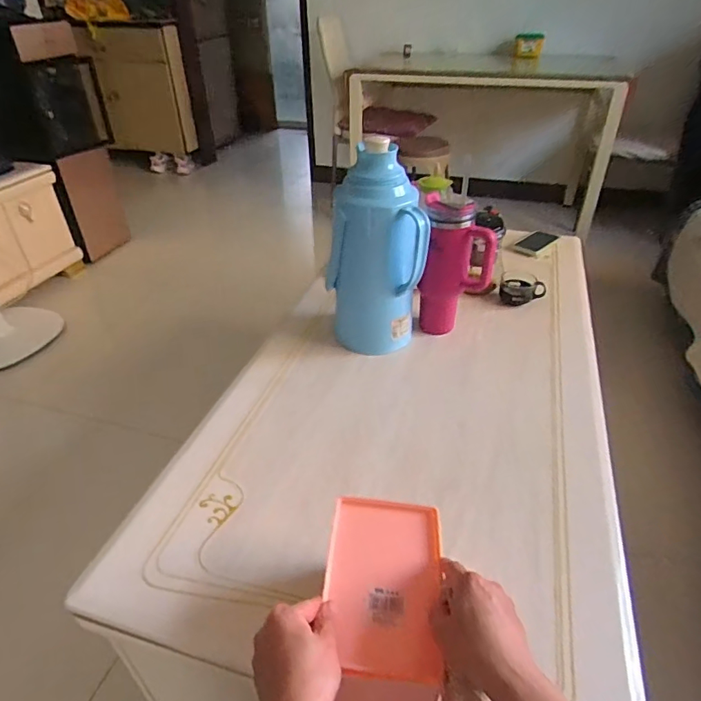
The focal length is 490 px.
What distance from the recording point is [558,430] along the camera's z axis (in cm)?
78.4

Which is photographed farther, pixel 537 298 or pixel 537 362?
pixel 537 298

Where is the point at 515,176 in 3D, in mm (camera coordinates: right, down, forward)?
(890, -938, 2674)

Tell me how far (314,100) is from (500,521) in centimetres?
257.1

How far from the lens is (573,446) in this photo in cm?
75.6

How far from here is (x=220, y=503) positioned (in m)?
0.691

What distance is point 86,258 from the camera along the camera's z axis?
2219 mm

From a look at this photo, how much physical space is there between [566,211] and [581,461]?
217.8cm

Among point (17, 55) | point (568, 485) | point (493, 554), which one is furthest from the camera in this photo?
point (17, 55)

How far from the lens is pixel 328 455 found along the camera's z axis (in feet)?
2.492

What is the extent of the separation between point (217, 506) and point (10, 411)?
140.3 cm

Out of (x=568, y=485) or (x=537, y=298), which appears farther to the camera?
(x=537, y=298)

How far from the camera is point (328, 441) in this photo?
0.785 metres

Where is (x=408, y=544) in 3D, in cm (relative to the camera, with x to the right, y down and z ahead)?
(6.0, 20.2, 51.5)

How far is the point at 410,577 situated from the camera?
49.0cm

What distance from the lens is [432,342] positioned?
98.1cm

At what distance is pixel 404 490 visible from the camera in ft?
2.294

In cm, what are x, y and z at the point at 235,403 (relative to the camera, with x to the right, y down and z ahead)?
(-19.8, 9.2, 85.2)

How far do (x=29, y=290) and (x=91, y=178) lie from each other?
0.545 meters

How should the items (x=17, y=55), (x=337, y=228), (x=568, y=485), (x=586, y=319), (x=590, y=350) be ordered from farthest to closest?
(x=17, y=55)
(x=586, y=319)
(x=590, y=350)
(x=337, y=228)
(x=568, y=485)

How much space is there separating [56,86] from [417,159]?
1.492 m

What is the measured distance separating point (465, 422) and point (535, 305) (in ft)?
1.297
